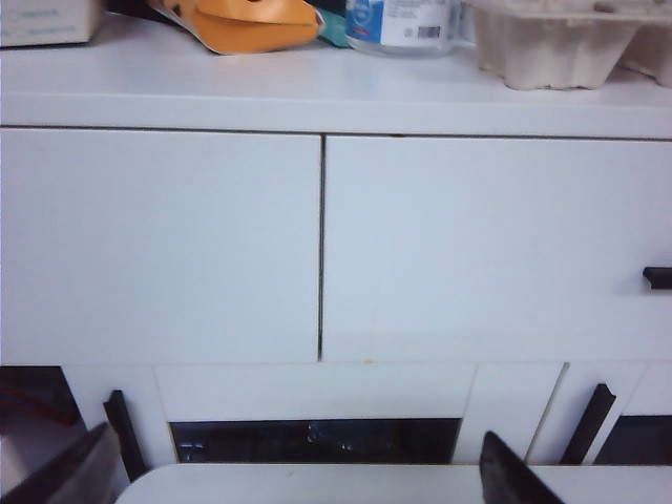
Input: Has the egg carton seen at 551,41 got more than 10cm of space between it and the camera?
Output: Yes
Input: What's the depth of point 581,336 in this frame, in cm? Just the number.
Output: 36.3
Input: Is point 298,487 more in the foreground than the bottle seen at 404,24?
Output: No
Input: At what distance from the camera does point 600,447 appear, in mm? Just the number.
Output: 435
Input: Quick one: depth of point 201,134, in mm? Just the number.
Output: 265
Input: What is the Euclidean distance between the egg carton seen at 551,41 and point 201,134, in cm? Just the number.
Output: 20.2
